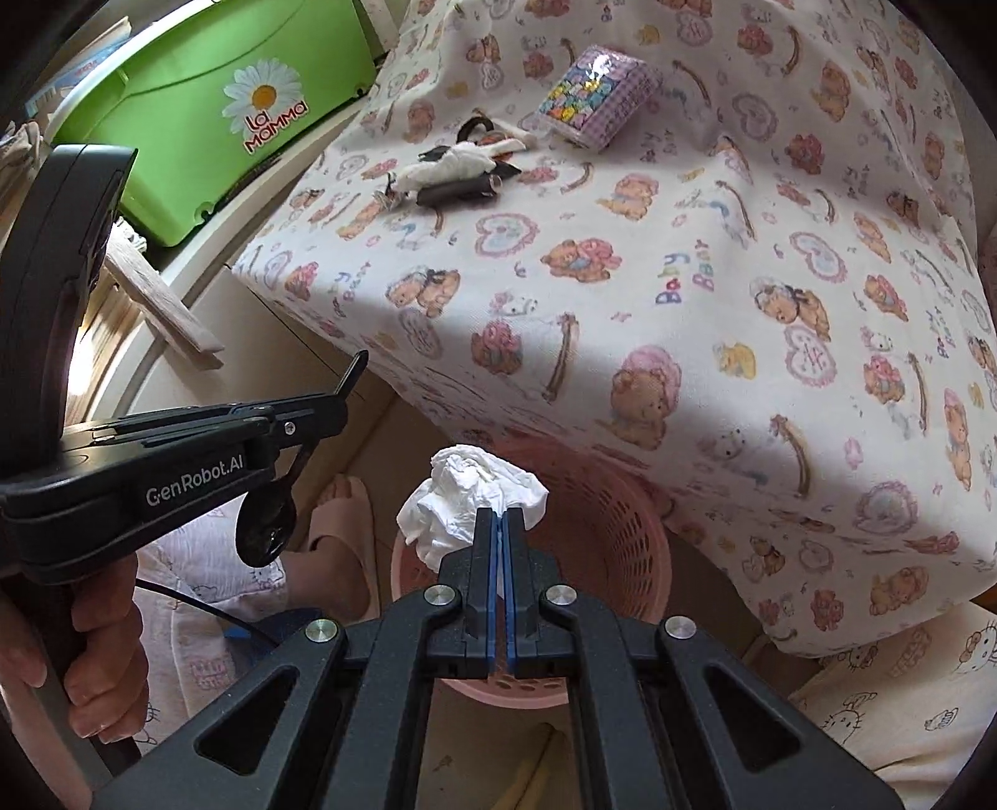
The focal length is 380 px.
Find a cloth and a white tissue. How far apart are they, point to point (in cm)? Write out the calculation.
Cloth: pixel (739, 304), depth ≈ 12.4 cm
White tissue: pixel (468, 479), depth ≈ 13.6 cm
Difference in the image plane ≈ 12.5 cm
Depth difference = 13.6 - 12.4 = 1.2 cm
Straight-line distance = sqrt(difference in the image plane^2 + depth difference^2) = sqrt(12.5^2 + 1.2^2) = 12.6 cm
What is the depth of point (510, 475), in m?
0.14
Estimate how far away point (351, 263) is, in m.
0.19
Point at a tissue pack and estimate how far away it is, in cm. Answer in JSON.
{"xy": [579, 105], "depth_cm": 17.0}
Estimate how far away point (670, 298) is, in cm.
12.7
